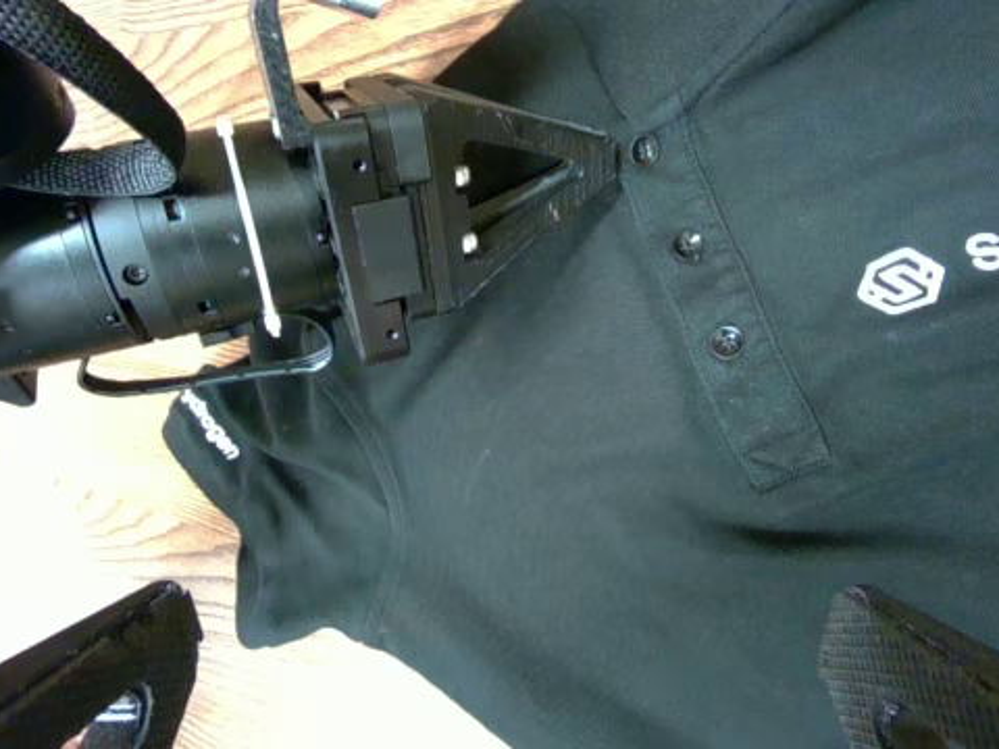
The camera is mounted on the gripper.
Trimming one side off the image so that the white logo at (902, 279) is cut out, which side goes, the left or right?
right
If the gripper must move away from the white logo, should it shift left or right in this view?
left
